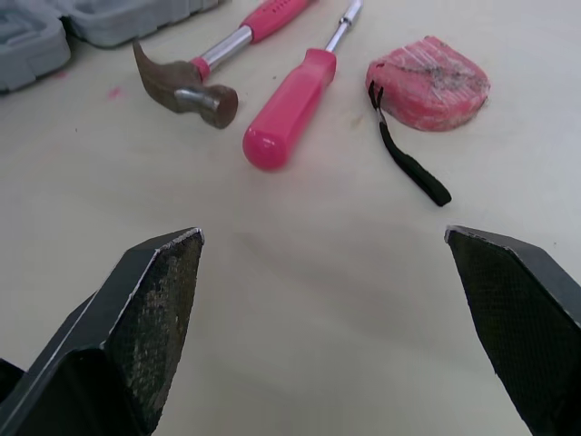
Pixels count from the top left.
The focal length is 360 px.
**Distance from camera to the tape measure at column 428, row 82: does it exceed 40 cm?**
No

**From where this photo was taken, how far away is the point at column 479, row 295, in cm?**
Roughly 8.5 cm.

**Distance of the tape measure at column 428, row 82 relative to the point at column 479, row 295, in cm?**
roughly 13.9 cm

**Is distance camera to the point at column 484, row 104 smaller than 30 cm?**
Yes

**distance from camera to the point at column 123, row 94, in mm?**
The point at column 123, row 94 sits about 193 mm away.

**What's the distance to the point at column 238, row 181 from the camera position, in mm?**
That's 159 mm.

